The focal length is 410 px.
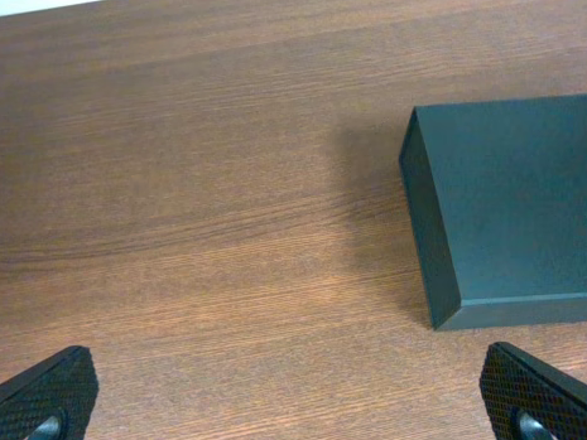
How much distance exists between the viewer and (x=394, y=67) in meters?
0.503

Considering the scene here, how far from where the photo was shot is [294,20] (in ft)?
1.807

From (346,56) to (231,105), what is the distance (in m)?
0.159

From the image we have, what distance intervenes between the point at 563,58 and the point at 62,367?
60.3 cm

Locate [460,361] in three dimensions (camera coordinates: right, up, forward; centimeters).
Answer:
(14.1, -12.0, 34.6)

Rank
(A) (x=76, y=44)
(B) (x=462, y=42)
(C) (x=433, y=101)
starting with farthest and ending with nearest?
(A) (x=76, y=44)
(B) (x=462, y=42)
(C) (x=433, y=101)

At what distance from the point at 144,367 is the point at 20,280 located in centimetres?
16.1

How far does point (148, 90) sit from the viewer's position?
50.7 cm

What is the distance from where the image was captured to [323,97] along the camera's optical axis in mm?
486

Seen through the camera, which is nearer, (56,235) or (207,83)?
(56,235)

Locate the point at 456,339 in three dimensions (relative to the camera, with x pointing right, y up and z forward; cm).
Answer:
(14.1, -10.4, 35.4)

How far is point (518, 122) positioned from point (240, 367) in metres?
0.319

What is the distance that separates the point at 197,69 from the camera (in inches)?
20.37

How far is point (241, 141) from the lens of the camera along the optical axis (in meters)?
0.462

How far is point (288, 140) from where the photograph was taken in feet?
1.510

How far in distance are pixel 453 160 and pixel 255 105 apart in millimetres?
247

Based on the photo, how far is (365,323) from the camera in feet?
1.196

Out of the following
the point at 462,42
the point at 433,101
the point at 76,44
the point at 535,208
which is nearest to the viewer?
the point at 535,208

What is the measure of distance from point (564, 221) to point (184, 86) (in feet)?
1.399

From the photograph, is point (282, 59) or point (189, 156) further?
point (282, 59)

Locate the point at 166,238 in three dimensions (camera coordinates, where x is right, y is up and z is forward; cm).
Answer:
(-12.8, -1.9, 41.2)

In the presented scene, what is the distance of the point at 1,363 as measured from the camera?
363 millimetres

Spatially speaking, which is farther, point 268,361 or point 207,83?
point 207,83
